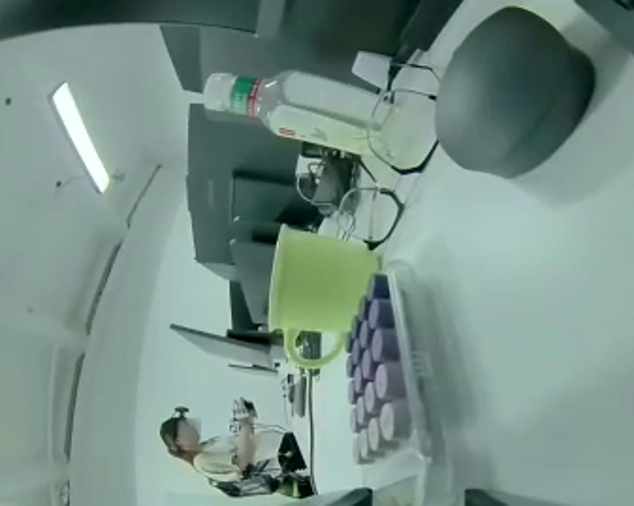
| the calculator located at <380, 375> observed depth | 12.7 centimetres |
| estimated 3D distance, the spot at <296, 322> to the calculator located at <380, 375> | 12.5 centimetres |
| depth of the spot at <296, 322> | 24.2 centimetres |
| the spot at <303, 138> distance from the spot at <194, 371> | 315.0 centimetres |
